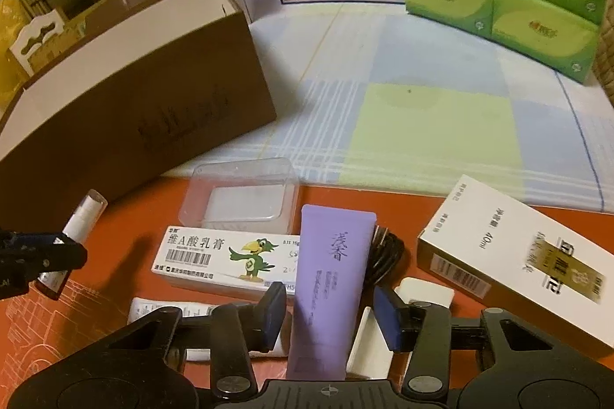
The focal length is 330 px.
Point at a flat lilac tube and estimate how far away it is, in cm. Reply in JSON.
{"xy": [329, 285], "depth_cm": 16.3}
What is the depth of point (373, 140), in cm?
27.1
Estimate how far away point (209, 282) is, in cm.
19.6
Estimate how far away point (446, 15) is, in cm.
35.3
